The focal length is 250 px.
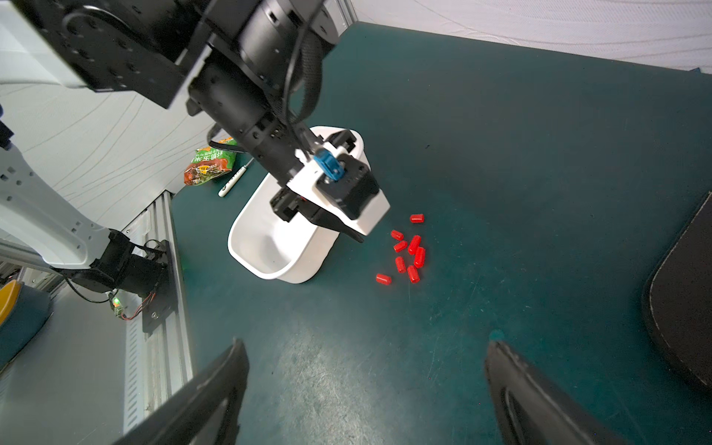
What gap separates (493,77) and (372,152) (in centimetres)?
24.7

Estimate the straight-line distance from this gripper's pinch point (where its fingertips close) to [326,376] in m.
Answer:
0.25

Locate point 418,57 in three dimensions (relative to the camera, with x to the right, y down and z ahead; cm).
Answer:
(13.0, -34.1, 57.2)

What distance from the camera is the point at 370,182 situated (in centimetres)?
17.3

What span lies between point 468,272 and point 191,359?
436 millimetres

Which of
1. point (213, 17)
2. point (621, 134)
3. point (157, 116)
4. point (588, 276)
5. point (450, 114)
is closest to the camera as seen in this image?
point (213, 17)

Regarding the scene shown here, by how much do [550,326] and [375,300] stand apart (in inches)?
7.36

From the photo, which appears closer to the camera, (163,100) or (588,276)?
(163,100)

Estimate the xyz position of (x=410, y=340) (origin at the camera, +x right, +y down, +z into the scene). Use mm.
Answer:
(57, 131, 288)

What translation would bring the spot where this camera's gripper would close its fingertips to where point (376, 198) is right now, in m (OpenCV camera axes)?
(0.010, -0.063, 0.083)

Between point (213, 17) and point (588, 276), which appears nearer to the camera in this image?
point (213, 17)

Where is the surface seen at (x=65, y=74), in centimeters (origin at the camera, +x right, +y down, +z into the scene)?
(-19.5, -8.8, 16.4)

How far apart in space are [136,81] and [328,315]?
0.29 meters

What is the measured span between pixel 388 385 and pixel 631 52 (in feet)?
1.75

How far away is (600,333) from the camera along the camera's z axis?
0.755 ft

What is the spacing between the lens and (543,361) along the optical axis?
0.773 feet

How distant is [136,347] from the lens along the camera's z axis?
17.95 inches

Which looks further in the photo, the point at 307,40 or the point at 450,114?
the point at 450,114

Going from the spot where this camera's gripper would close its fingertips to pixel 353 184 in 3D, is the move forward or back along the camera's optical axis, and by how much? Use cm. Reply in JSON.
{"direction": "forward", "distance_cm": 7.2}

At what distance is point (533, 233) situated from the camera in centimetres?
29.5

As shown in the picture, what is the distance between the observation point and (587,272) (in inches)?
10.10

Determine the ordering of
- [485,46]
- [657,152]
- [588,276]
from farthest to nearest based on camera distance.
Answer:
1. [485,46]
2. [657,152]
3. [588,276]

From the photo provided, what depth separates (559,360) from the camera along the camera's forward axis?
0.760 feet

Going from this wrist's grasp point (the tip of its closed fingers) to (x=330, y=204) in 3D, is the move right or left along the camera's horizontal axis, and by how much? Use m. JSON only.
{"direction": "left", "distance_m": 0.022}

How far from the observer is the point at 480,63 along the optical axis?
18.88 inches

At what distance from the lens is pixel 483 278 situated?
11.45 inches

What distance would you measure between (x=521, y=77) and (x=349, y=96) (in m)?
0.35
